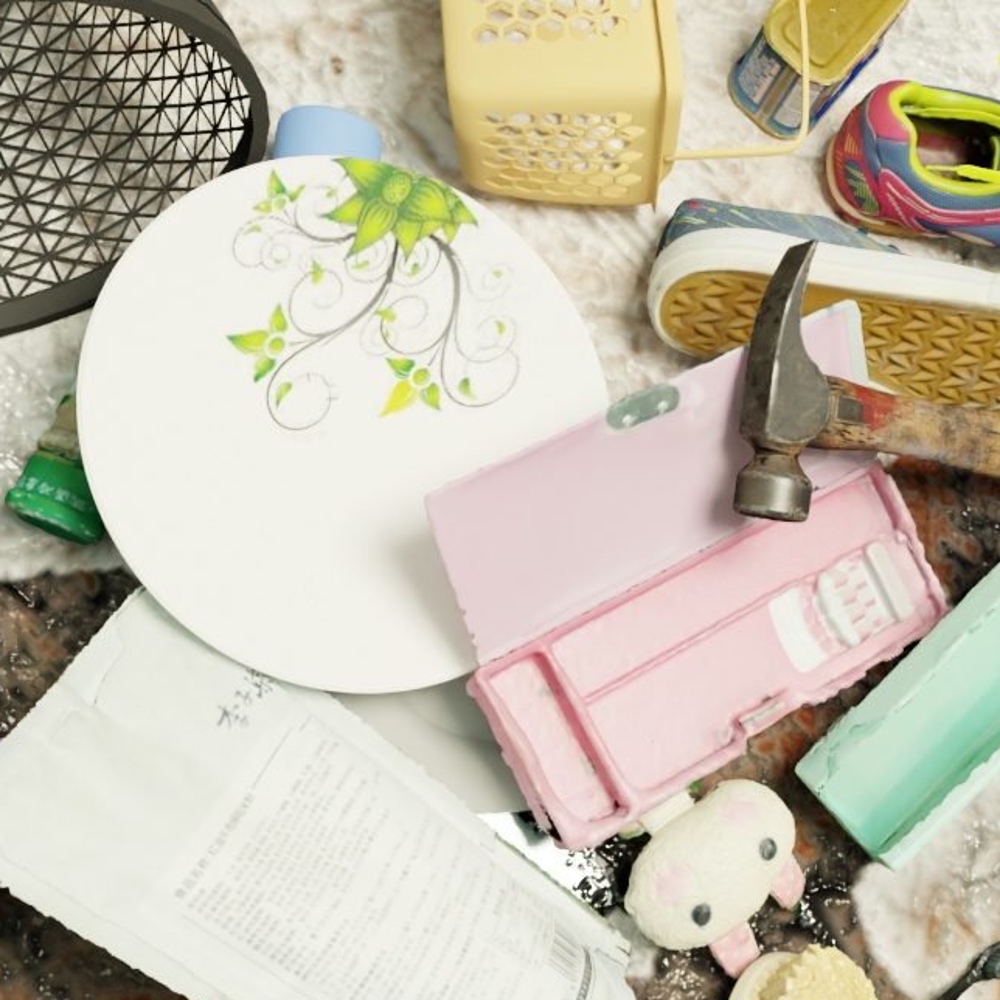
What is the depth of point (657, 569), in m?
0.617
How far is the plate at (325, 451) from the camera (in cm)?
61.5
